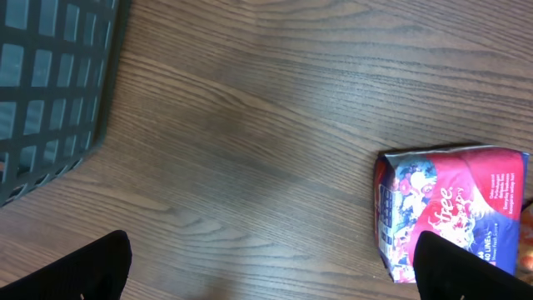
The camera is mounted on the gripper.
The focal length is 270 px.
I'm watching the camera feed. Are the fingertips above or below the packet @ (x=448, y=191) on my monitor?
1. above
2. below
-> 2.
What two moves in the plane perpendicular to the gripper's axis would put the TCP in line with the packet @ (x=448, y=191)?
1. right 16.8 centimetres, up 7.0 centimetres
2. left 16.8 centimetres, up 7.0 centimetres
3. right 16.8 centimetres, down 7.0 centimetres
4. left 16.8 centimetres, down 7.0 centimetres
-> 3.
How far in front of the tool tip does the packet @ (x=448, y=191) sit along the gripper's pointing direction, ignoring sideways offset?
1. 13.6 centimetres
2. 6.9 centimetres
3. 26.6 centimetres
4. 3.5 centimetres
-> 1.
